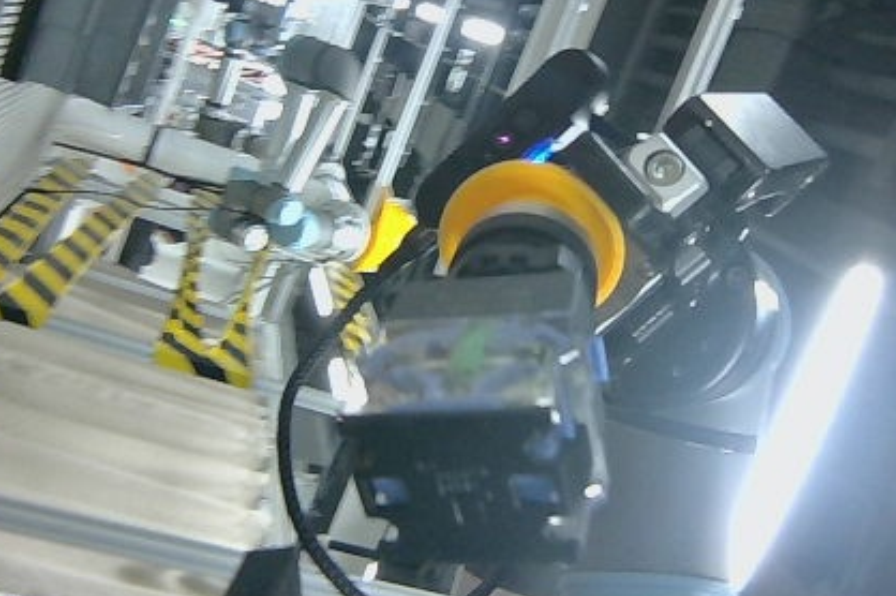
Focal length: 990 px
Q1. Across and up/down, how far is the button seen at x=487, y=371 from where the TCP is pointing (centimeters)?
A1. 2.0 cm left and 2.1 cm up

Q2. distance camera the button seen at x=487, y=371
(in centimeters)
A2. about 19.2 cm

